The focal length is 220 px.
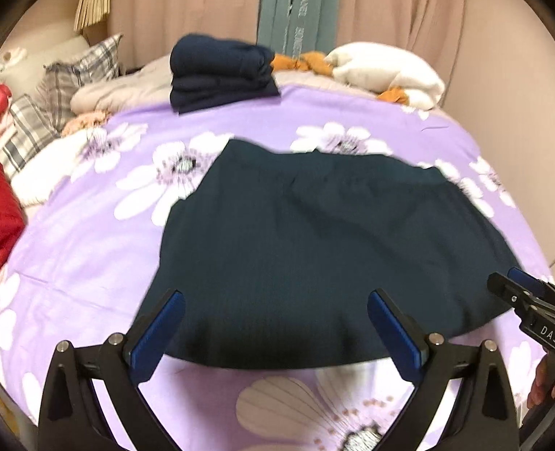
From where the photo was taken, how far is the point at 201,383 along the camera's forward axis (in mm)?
147

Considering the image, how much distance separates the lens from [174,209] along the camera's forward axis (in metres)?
0.26

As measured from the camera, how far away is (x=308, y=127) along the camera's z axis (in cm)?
47.8

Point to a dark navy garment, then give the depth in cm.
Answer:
(322, 245), 24.2 cm

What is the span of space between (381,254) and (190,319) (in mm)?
210

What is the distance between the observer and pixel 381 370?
16.0 centimetres

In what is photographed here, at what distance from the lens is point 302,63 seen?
764 mm

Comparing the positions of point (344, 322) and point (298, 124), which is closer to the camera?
point (344, 322)

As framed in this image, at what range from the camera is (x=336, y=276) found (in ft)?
0.71

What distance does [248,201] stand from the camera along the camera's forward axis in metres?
0.27

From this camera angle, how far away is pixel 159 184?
12.37 inches

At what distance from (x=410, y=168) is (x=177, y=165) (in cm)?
41.8

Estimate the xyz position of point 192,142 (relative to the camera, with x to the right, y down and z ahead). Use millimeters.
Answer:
(-169, -166, 402)

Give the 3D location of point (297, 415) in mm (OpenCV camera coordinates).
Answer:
(17, 157, 134)

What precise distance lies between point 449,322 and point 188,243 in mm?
301

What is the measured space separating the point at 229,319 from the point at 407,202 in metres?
0.29

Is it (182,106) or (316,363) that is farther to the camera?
(182,106)

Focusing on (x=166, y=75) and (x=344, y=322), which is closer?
(x=344, y=322)

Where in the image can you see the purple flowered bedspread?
(79, 253)
